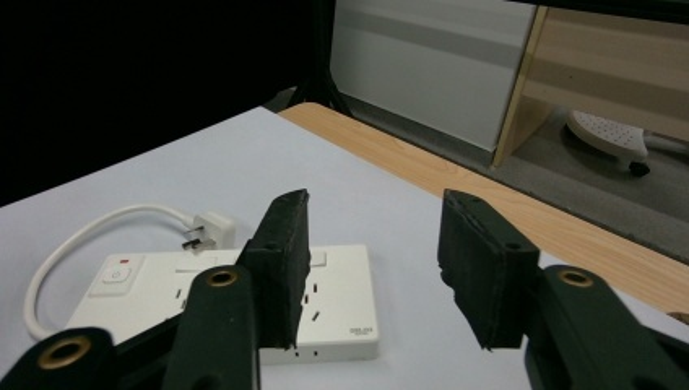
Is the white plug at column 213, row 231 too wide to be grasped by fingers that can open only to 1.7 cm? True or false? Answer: true
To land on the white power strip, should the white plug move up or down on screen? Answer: down
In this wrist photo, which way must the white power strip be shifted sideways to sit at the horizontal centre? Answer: right
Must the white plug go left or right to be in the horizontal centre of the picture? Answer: right
